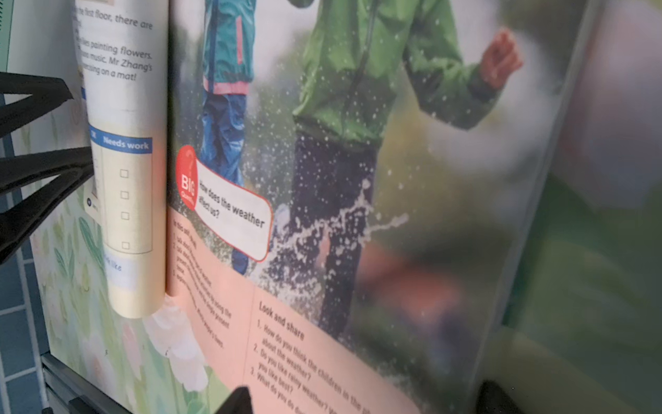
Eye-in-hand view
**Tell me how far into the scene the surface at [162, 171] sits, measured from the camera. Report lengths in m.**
approx. 0.185 m

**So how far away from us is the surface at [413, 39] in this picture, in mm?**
approx. 87 mm

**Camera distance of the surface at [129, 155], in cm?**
approx. 17.2 cm

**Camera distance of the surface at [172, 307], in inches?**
approx. 8.9 in

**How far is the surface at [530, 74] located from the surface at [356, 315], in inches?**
approx. 3.2 in

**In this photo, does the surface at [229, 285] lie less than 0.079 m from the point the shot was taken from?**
no

